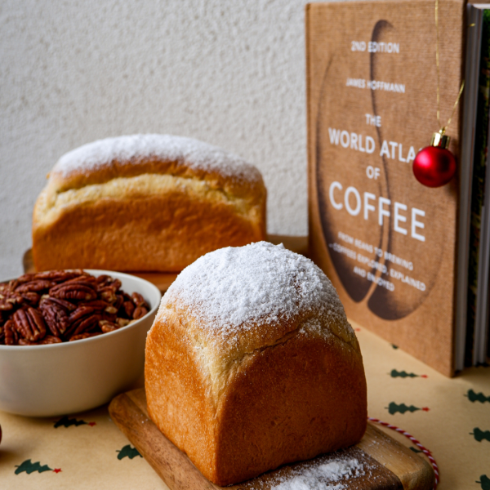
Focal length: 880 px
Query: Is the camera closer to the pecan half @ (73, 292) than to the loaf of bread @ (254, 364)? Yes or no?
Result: no
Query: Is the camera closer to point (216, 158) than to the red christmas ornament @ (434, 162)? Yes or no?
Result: no
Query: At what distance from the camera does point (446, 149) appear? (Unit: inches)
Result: 21.5 inches
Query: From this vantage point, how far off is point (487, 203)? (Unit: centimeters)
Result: 56.7 centimeters
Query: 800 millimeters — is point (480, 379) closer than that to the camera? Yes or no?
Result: yes
